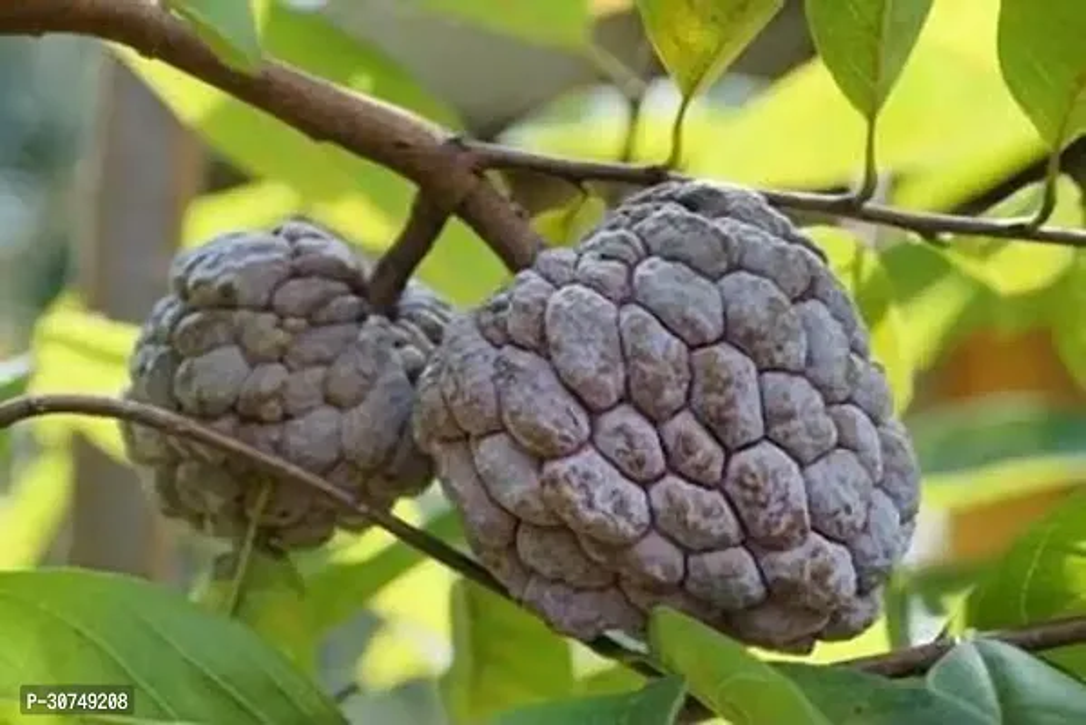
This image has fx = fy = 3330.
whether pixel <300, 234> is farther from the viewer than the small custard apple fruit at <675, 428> Yes
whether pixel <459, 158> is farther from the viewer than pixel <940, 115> No
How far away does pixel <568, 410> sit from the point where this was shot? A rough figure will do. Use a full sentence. Measured from the camera, pixel <568, 410> is 521 mm away.
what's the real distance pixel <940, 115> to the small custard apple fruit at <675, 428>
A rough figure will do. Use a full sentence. The distance separating pixel <940, 115> and the small custard apple fruit at <675, 428> is roughly 225 mm.
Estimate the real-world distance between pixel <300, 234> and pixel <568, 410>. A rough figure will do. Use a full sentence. As the crow flies, pixel <300, 234> to pixel <568, 410> is 101 mm.
